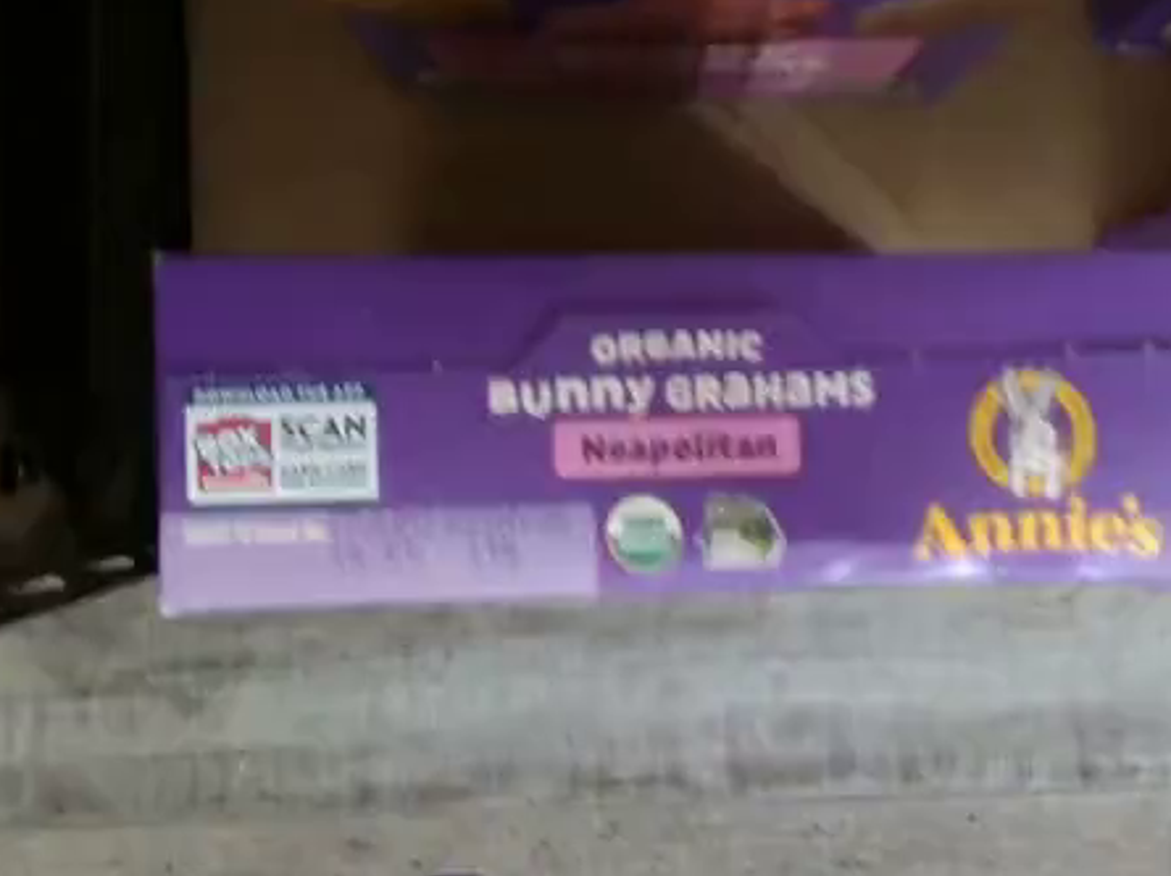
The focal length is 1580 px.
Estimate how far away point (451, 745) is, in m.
0.473
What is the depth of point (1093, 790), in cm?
46.2
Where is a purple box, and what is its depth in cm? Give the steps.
Pixel: (419, 430)
Edge pixels: (681, 260), (687, 594)
Size in the image = √((687 - 681)² + (594 - 260)²) = 334 px
Actual size ≈ 4.3 cm
Depth = focal length · actual size / size in the image = 1580 · 4.3 / 334 = 20.3 cm
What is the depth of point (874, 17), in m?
0.305
